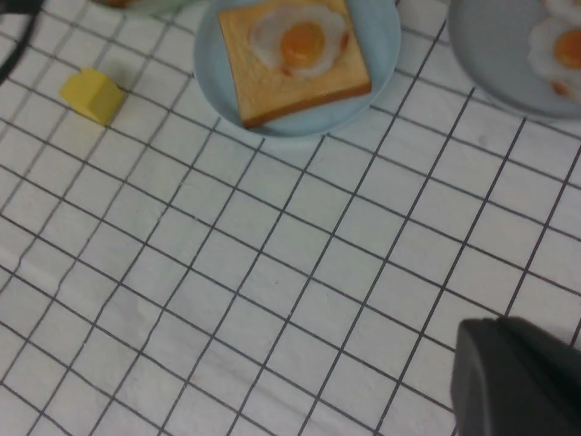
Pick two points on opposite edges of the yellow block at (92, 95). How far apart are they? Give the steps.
Actual span ≈ 4.2 cm
Edges: (79, 113), (106, 77)
Span in the image = √((106 − 79)² + (113 − 77)²) = 45 px
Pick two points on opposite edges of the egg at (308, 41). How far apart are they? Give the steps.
Actual span ≈ 9.1 cm
Edges: (249, 41), (348, 41)
Span in the image = 348 − 249 = 99 px
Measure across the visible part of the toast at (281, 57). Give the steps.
Actual span ≈ 11.7 cm
Edges: (231, 70), (356, 39)
Span in the image = √((356 − 231)² + (70 − 39)²) = 129 px
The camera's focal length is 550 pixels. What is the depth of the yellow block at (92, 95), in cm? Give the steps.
Distance from the camera = focal length × actual span / span in the image = 550 × 4.2 / 45 = 51.3 cm
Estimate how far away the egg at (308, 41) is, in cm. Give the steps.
Distance from the camera = focal length × actual span / span in the image = 550 × 9.1 / 99 = 50.6 cm
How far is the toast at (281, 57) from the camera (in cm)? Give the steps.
Distance from the camera = focal length × actual span / span in the image = 550 × 11.7 / 129 = 49.9 cm
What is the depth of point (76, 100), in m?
0.51
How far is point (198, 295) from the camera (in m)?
0.47
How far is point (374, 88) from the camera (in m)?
0.49
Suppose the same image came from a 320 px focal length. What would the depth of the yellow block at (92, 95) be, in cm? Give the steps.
Distance from the camera = focal length × actual span / span in the image = 320 × 4.2 / 45 = 29.9 cm
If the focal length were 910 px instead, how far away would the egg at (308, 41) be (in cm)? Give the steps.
Distance from the camera = focal length × actual span / span in the image = 910 × 9.1 / 99 = 83.6 cm
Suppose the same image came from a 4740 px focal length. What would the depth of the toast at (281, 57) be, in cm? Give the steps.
Distance from the camera = focal length × actual span / span in the image = 4740 × 11.7 / 129 = 429.9 cm
